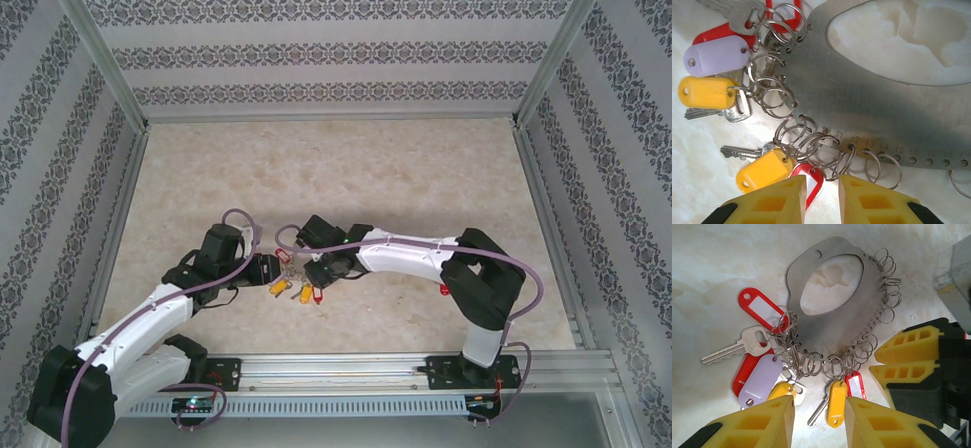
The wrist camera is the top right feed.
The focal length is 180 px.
how far is the hand from the small red tag at pixel (811, 183) at the finger tips
Roughly is fine. Say it as you would aloud.
Answer: three centimetres
